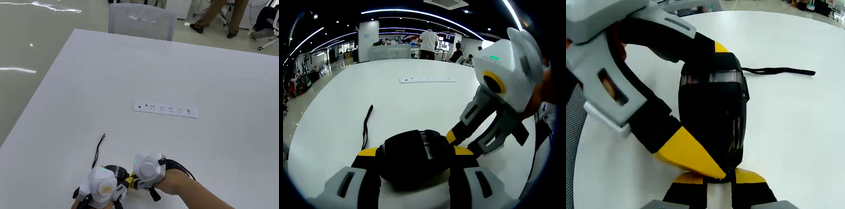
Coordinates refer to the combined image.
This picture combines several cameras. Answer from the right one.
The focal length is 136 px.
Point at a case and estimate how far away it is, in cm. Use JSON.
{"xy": [712, 107], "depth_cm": 8.0}
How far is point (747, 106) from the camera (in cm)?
16.5
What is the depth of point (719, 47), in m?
0.123
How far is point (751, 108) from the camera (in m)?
0.164
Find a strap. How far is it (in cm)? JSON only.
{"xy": [777, 71], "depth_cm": 19.5}
